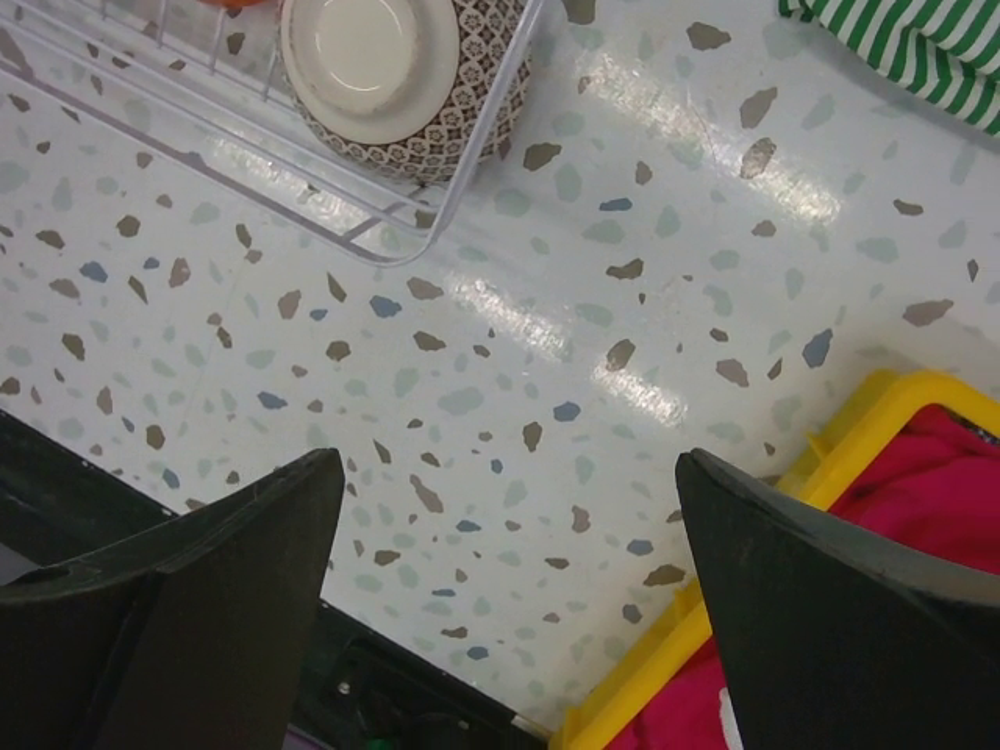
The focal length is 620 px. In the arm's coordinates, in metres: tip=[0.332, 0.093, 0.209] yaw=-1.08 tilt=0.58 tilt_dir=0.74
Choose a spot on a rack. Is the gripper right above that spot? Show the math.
Rack: at (203, 63)
Going straight down, the gripper lands at: (568, 304)
Gap right in the picture ~ -0.196 m
Gap up in the picture ~ 0.125 m
Picture right, in the arm's axes = (cos(yaw), sin(yaw)) = (cos(-1.08), sin(-1.08)) = (0.471, -0.882)
Picture up, in the arm's axes = (-sin(yaw), cos(yaw)) = (0.882, 0.471)
Move = gap right * picture right + gap up * picture up = -0.196 * (0.471, -0.882) + 0.125 * (0.882, 0.471) = (0.018, 0.232) m
Goal = tip + move = (0.332, 0.093) + (0.018, 0.232) = (0.350, 0.325) m
Length of the move = sqrt(0.018**2 + 0.232**2) = 0.233 m
Lined up (within 0.02 m)? 0.233 >= 0.02, so no
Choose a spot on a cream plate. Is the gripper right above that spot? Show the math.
Cream plate: at (369, 63)
Going straight down, the gripper lands at: (568, 304)
Gap right in the picture ~ -0.073 m
Gap up in the picture ~ 0.108 m
Picture right, in the arm's axes = (cos(yaw), sin(yaw)) = (cos(-1.08), sin(-1.08)) = (0.471, -0.882)
Picture up, in the arm's axes = (-sin(yaw), cos(yaw)) = (0.882, 0.471)
Move = gap right * picture right + gap up * picture up = -0.073 * (0.471, -0.882) + 0.108 * (0.882, 0.471) = (0.061, 0.115) m
Goal = tip + move = (0.332, 0.093) + (0.061, 0.115) = (0.393, 0.208) m
Length of the move = sqrt(0.061**2 + 0.115**2) = 0.130 m
Lined up (within 0.02 m)? 0.130 >= 0.02, so no
